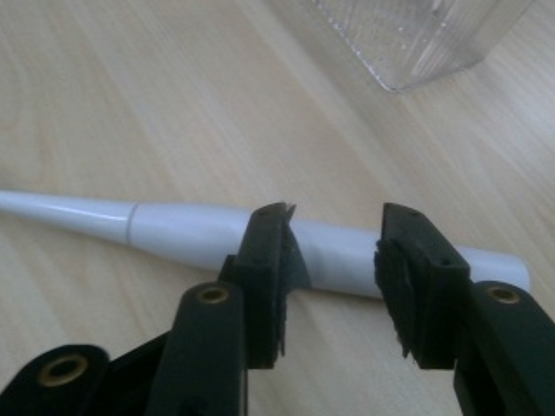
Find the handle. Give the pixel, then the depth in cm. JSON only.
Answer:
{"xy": [340, 252], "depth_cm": 13.9}

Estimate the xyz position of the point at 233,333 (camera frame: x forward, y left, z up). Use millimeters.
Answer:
(61, 7, -20)

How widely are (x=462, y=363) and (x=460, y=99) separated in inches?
6.92

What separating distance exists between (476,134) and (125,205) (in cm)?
17.6

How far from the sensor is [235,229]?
0.138 meters

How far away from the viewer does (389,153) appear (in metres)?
0.185

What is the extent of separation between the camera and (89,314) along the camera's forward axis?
14.2 cm

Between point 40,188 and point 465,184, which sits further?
point 465,184

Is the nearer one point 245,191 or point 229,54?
point 245,191

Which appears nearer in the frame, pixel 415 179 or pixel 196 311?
pixel 196 311

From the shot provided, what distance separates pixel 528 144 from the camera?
198 millimetres

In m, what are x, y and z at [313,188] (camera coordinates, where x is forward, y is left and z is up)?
(0.172, -0.017, 0.009)

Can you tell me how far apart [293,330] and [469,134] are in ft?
0.455

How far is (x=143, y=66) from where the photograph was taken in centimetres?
18.9

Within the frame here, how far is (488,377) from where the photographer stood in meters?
0.064

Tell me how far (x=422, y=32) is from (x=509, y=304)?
0.452 feet

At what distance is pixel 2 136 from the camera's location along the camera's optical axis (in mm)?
167

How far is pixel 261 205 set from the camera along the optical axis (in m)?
0.166
